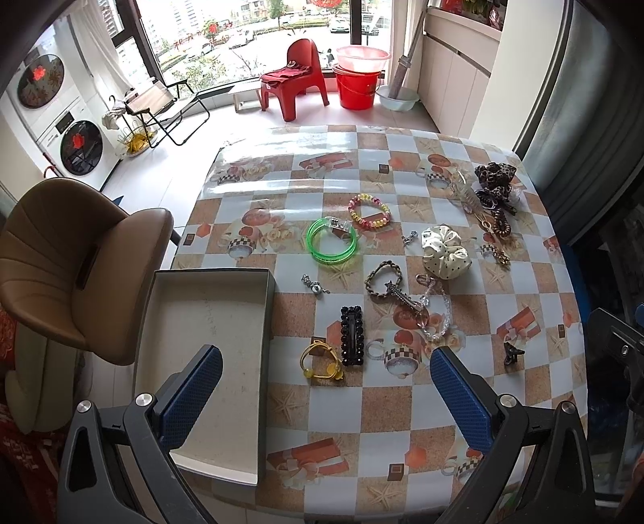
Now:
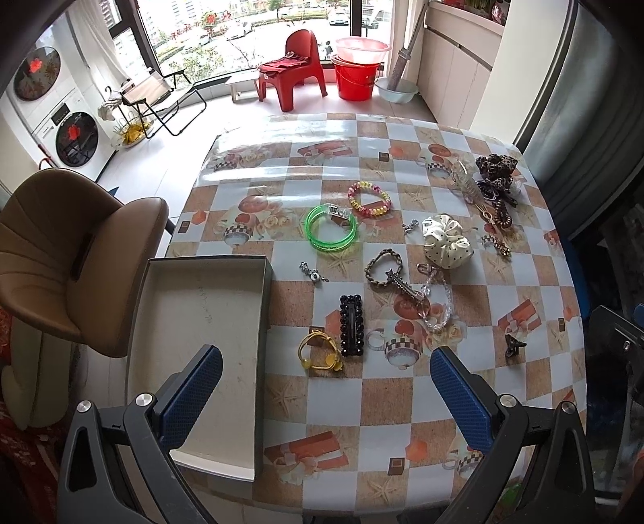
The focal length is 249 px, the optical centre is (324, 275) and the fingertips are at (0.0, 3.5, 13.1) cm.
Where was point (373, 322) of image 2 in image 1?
[373, 332]
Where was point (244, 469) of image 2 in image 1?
[247, 474]
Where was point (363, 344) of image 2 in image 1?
[363, 354]
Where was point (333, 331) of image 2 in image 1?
[334, 342]
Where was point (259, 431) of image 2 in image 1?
[262, 438]
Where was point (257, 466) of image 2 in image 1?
[260, 472]
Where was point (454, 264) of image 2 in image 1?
[452, 274]
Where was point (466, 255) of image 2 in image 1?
[464, 266]
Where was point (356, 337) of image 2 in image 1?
[356, 347]
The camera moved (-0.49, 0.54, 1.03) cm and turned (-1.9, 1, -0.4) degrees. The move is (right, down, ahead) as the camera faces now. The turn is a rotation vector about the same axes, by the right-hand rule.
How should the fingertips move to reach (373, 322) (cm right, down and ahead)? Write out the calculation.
Same point in image 1: (373, 332)
Lens distortion: small
Corrected for the turn = (373, 332) rotated by (1.9, -1, 0.4) degrees = (368, 324)
Disparity in x = 368 - 373 = -5 px, too small to triangulate
Depth ≈ 31.6 cm
Right of the camera ≈ 6.4 cm
Down from the camera ≈ 6.1 cm
Offset = (right, down, depth) - fingertips = (6.4, 6.1, 31.6) - (0.0, 3.5, 13.1) = (6.4, 2.6, 18.5) cm
Between the fingers? no
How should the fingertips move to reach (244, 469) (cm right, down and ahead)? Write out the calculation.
Same point in image 1: (247, 474)
Lens distortion: too large to triangulate
Depth ≈ 23.5 cm
Right of the camera ≈ -10.4 cm
Down from the camera ≈ 24.9 cm
Offset = (right, down, depth) - fingertips = (-10.4, 24.9, 23.5) - (0.0, 3.5, 13.1) = (-10.4, 21.4, 10.4) cm
Between the fingers? no
